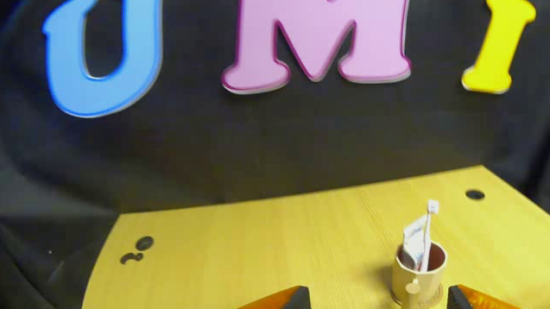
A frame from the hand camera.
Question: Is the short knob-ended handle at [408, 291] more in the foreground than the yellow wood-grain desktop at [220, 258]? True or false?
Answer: true

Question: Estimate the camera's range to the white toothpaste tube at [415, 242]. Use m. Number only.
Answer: 0.309

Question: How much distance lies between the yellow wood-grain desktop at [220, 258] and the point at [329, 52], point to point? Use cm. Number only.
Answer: 48.9

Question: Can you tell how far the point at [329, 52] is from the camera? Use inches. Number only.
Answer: 18.1

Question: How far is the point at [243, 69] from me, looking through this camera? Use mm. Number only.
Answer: 476

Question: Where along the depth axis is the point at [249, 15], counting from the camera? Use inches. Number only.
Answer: 16.4

